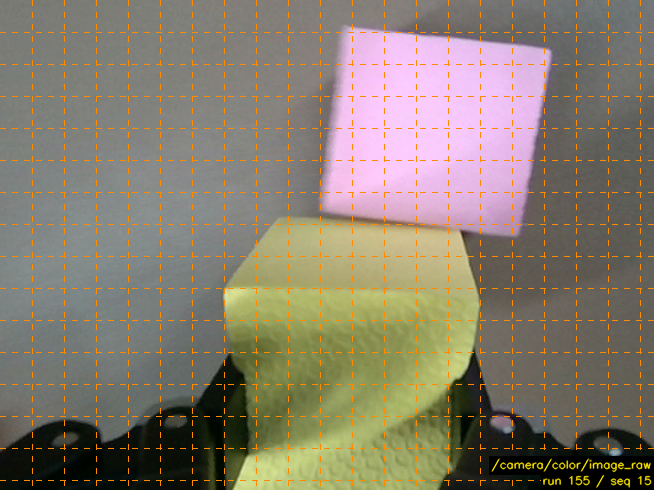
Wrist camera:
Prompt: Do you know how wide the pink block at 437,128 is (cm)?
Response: 6 cm

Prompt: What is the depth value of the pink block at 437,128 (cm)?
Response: 18 cm

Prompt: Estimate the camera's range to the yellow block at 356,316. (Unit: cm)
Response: 13 cm

